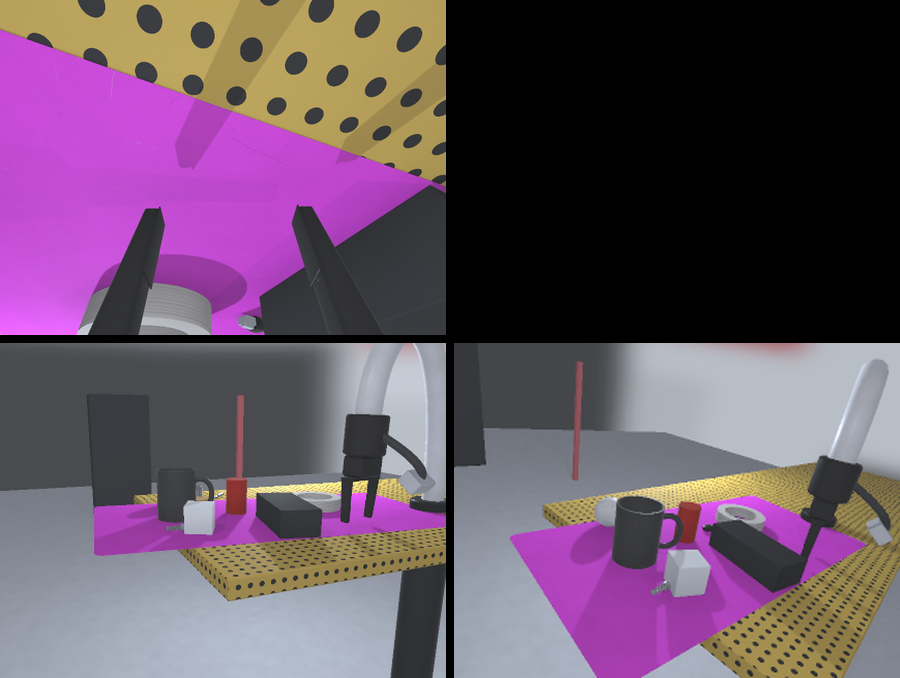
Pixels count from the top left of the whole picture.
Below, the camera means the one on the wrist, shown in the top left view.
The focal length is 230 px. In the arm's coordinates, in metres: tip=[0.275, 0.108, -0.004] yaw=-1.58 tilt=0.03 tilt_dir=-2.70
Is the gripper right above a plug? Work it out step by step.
Plug: pixel (251, 323)
Going straight down, the gripper lands at: (227, 195)
Error right in the image ≈ 0.026 m
Error up in the image ≈ -0.178 m
Image right, in the arm's axes = (cos(yaw), sin(yaw)) = (cos(-1.58), sin(-1.58)) = (-0.009, -1.000)
Image up, in the arm's axes = (-sin(yaw), cos(yaw)) = (1.000, -0.009)
Move = error right · image right + error up · image up = 0.026 · (-0.009, -1.000) + (-0.178) · (1.000, -0.009) = (-0.178, -0.024) m
New position = tip + move = (0.275, 0.108) + (-0.178, -0.024) = (0.097, 0.084) m
Length of the move = √((-0.178)² + (-0.024)²) = 0.180 m
Lined up (within 0.02 m)? 0.180 ≥ 0.02, so no
